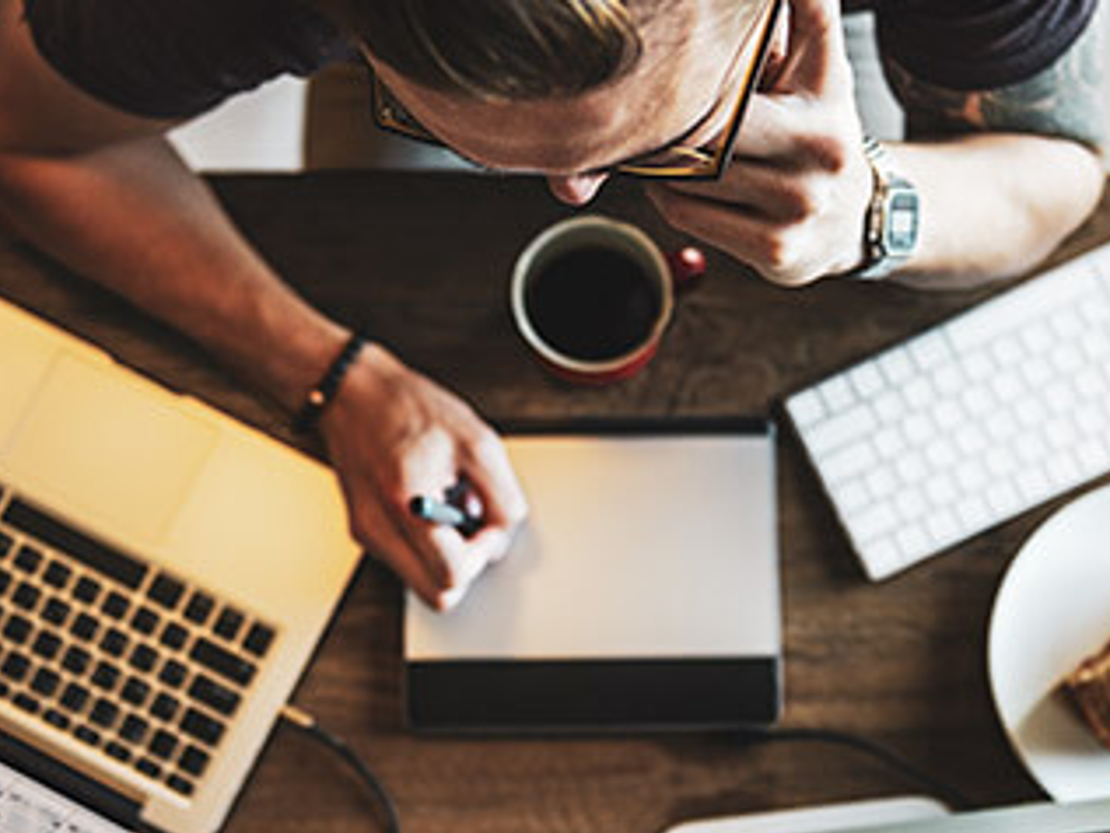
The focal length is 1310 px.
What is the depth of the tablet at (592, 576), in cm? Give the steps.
Edge pixels: (404, 595), (782, 595)
Physical size ≈ 27.6 cm
Size in the image = 782 - 404 = 378 px
Depth = focal length × physical size / size in the image = 1310 × 27.6 / 378 = 95.7 cm
